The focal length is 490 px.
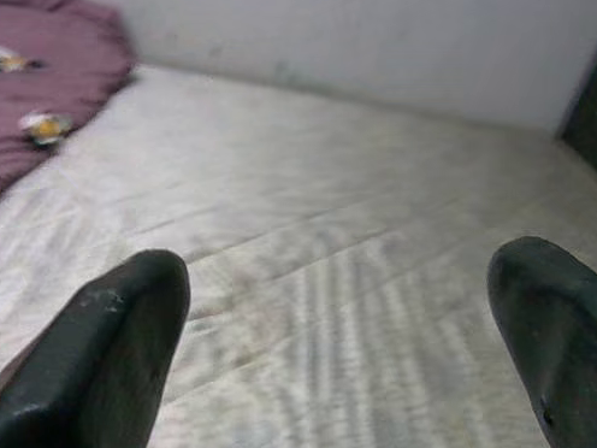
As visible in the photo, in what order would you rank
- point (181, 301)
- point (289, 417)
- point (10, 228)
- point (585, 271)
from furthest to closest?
point (10, 228), point (289, 417), point (181, 301), point (585, 271)

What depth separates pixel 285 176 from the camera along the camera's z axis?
97.2cm

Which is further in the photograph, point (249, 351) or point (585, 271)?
point (249, 351)

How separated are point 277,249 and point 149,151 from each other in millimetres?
367

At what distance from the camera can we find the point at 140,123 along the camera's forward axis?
1055 millimetres

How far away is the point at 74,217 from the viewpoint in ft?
2.476

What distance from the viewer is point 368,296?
71.0 cm

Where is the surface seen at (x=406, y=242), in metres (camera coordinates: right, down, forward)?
(0.188, 0.033, 0.849)

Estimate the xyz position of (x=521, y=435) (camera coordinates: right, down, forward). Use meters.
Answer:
(0.259, 0.246, 0.548)

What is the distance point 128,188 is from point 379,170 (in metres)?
0.522

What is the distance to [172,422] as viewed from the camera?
19.44 inches

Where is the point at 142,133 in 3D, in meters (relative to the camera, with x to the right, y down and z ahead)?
(-0.319, -0.185, 1.020)

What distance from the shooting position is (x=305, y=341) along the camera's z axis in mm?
617

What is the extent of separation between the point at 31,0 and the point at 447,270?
1183 millimetres

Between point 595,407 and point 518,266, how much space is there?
0.030m

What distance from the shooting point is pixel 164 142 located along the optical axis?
1.001 m

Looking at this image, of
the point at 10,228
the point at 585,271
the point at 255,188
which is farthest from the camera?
the point at 255,188

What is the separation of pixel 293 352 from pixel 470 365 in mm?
236

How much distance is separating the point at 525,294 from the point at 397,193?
0.931 metres

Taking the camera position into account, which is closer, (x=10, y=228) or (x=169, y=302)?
(x=169, y=302)

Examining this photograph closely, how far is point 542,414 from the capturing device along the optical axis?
3.20 inches

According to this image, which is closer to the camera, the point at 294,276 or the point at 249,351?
the point at 249,351

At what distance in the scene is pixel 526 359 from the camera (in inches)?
3.35
